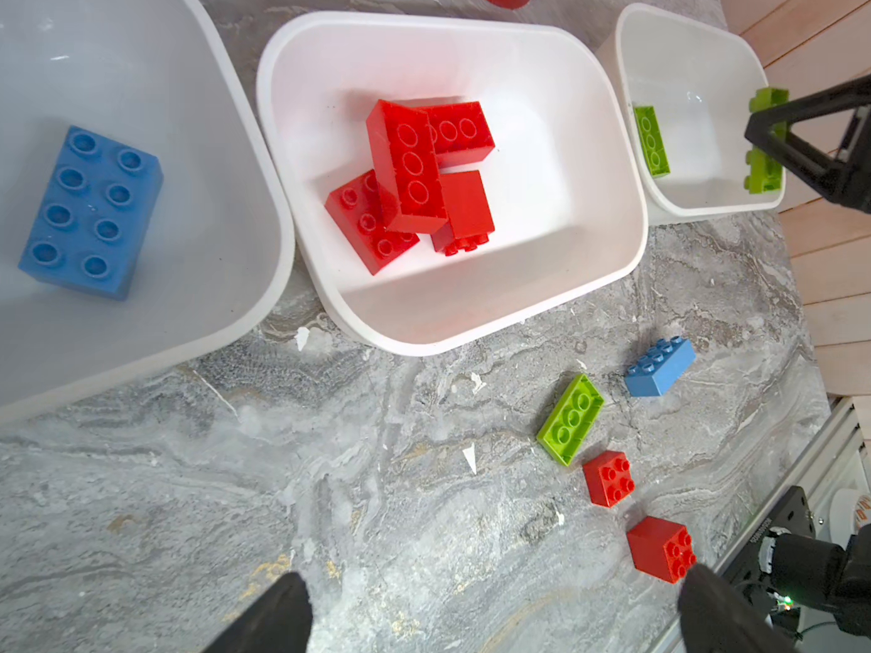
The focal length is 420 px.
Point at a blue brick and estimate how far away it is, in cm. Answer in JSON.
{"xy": [106, 180], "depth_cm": 18.6}
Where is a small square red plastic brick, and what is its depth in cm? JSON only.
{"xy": [608, 471], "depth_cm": 32.6}
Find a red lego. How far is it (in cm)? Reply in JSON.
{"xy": [353, 204], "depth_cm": 23.9}
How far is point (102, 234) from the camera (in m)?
0.184
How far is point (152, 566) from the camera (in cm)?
19.9
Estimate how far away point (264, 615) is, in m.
0.079
